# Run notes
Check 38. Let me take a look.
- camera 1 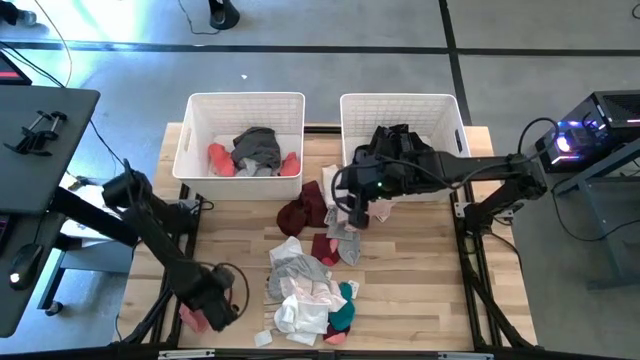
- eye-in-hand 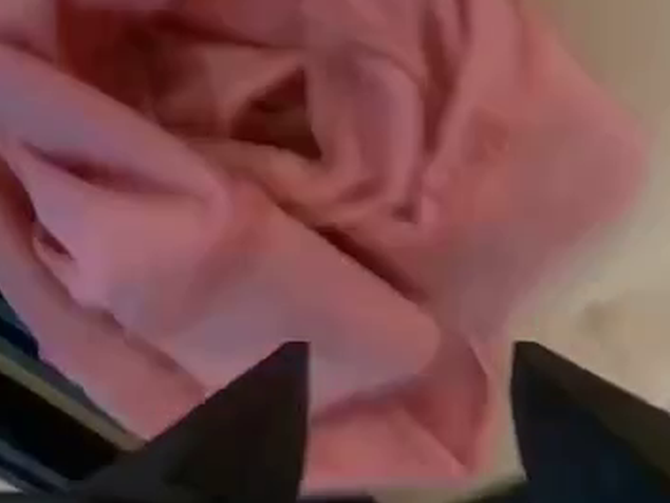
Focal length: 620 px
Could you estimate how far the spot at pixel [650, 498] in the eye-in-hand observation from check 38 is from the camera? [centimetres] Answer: 6.3
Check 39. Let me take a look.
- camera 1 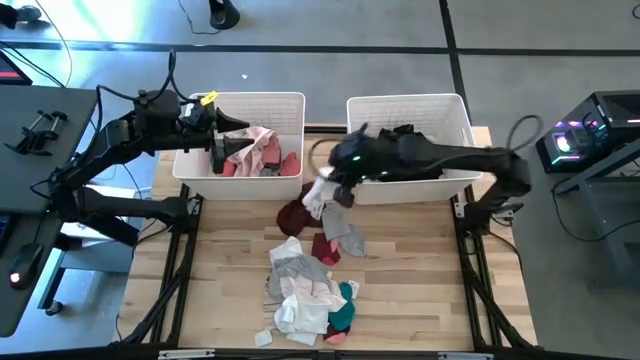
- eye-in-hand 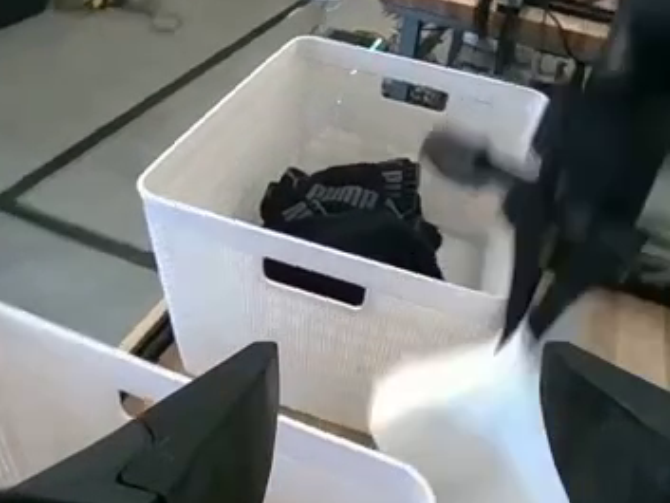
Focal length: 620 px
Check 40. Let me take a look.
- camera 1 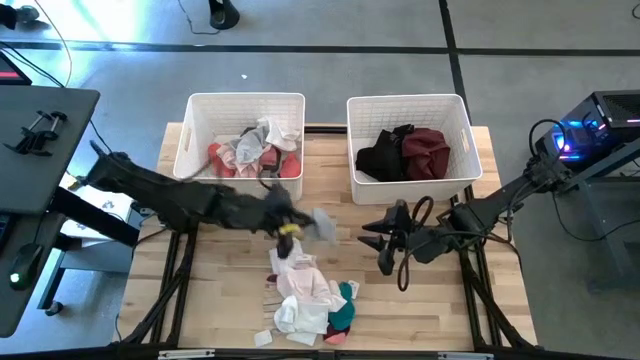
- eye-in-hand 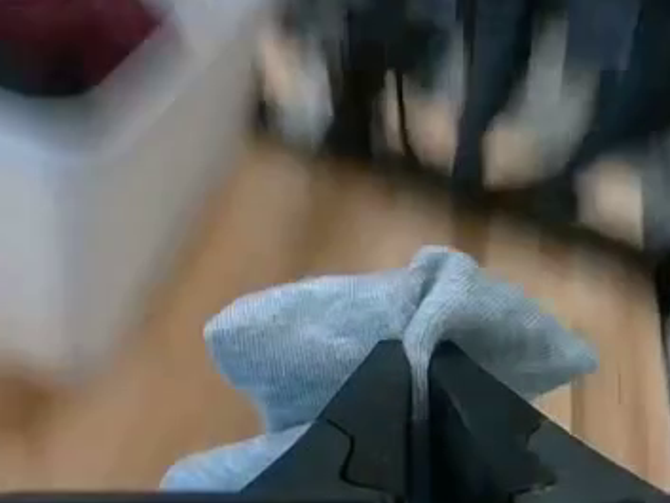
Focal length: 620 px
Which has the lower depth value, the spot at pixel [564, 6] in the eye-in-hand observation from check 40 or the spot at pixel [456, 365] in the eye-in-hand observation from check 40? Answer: spot at pixel [456, 365] in the eye-in-hand observation from check 40
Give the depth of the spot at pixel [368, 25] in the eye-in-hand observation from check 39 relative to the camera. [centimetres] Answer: 345.5
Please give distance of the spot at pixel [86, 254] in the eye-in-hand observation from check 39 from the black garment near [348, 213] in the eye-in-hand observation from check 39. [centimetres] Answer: 155.8
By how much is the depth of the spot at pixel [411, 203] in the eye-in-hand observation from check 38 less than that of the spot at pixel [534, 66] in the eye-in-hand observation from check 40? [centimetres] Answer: 11.9
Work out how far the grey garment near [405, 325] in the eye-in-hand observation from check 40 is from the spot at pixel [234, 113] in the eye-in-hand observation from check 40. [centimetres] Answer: 46.7
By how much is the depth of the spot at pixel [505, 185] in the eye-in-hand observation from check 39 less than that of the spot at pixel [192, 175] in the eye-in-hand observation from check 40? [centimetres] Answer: 13.6
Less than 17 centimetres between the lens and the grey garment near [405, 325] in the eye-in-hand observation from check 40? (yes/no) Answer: Yes
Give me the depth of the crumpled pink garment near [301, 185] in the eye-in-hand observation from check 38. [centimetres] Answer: 12.0
